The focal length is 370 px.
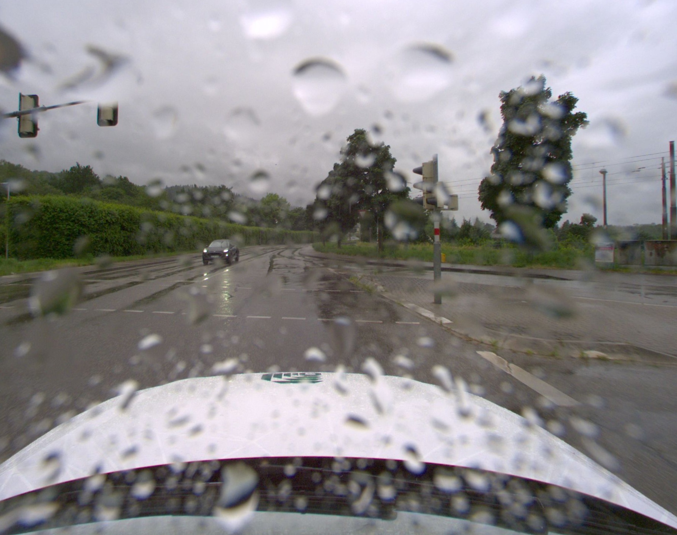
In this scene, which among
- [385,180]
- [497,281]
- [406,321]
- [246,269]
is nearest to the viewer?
[406,321]

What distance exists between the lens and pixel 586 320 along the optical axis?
744 cm

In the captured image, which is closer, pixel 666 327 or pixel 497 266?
pixel 666 327

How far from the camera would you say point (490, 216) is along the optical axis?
21980 millimetres

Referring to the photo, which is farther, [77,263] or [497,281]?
[77,263]

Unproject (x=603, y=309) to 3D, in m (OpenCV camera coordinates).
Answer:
(5.39, 0.79, 8.67)

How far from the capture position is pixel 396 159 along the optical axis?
2797 centimetres

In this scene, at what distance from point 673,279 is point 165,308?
17.6m

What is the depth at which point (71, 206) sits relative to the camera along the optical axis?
21.2m

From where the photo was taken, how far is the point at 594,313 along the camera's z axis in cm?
827

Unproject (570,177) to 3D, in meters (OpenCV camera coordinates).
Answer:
(11.51, -4.61, 20.20)

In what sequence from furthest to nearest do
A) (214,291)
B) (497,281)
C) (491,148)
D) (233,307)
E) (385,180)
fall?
(385,180) → (491,148) → (497,281) → (214,291) → (233,307)

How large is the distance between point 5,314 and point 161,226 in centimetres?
2620

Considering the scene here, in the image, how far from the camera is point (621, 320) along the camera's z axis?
7515 millimetres

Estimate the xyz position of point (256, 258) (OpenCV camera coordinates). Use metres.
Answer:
(-6.21, -0.62, 26.63)

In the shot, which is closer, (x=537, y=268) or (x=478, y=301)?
(x=478, y=301)

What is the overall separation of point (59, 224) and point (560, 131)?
28043mm

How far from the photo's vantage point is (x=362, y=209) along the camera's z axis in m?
25.0

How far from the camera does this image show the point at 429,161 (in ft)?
29.7

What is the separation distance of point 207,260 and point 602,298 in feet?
61.1

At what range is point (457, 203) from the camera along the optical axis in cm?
899

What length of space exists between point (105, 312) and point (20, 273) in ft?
38.6

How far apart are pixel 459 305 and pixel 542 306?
1.75 metres
